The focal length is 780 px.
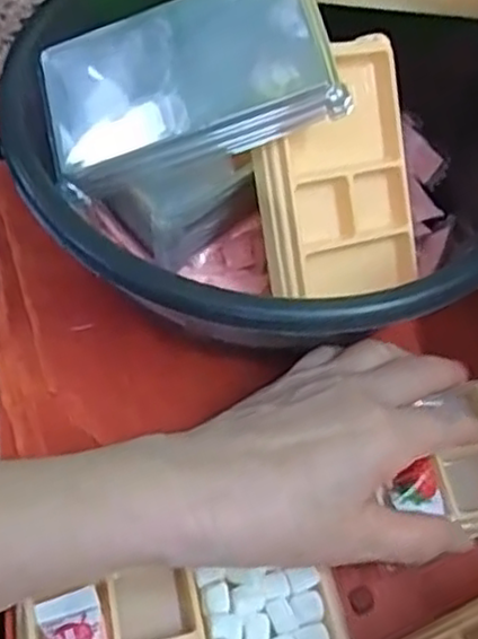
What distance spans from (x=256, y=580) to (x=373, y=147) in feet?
0.702

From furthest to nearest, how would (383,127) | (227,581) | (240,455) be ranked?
(383,127) > (227,581) > (240,455)

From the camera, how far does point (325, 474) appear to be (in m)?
0.299

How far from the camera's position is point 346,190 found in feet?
1.255

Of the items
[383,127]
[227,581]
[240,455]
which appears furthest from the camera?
[383,127]

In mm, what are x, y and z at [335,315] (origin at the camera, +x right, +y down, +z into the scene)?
(39, -2, 314)

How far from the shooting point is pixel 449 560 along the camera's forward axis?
367mm

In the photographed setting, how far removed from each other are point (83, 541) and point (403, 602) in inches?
6.16

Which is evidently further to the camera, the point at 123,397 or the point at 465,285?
the point at 123,397

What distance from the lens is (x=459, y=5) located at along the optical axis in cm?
41.3

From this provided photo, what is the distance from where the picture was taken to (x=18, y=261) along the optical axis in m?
0.430

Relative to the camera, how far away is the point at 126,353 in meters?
0.409

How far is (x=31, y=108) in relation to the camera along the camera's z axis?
36.7cm

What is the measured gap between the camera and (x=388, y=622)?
35.0 cm

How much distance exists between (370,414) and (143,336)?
14.4cm

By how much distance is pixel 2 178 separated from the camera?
1.508ft

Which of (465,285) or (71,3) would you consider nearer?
(465,285)

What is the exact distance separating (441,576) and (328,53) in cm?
24.9

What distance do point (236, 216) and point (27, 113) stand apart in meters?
0.117

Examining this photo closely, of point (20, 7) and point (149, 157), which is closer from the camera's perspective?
point (149, 157)

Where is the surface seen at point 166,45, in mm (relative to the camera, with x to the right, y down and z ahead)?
(-35, -131, 362)

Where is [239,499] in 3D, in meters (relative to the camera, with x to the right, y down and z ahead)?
(0.000, 0.066, 0.289)
